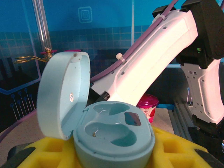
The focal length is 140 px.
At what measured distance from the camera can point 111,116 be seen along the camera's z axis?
0.259ft

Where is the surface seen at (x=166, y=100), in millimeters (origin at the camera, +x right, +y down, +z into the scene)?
(297, 92, 740)

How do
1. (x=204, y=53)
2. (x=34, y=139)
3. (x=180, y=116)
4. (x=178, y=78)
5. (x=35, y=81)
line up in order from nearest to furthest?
(x=204, y=53), (x=34, y=139), (x=180, y=116), (x=178, y=78), (x=35, y=81)

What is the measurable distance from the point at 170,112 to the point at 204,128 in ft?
0.941

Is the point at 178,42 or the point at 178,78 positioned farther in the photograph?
the point at 178,78

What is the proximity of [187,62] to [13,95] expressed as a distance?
71.5 centimetres

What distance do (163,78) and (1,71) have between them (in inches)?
29.38

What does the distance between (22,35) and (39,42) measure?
4.15 inches

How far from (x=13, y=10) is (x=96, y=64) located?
1.493 ft

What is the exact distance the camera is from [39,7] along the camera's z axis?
71.7 centimetres

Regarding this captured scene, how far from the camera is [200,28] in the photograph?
0.206 metres

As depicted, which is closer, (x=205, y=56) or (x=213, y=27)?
(x=213, y=27)

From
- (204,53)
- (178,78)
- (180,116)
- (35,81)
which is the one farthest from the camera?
(35,81)

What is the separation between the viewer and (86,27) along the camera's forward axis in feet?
2.360

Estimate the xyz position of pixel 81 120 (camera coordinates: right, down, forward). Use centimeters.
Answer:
(-1.7, 2.0, 7.4)

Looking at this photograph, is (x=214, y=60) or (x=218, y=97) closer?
(x=214, y=60)

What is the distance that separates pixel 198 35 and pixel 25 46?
0.749 m

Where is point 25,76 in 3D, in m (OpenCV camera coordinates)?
(-0.440, -0.039, 0.692)

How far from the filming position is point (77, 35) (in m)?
0.746

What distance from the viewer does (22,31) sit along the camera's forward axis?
661 mm

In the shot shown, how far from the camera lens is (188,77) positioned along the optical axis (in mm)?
313

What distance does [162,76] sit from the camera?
0.701 metres

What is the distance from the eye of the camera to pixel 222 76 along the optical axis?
2.124 ft
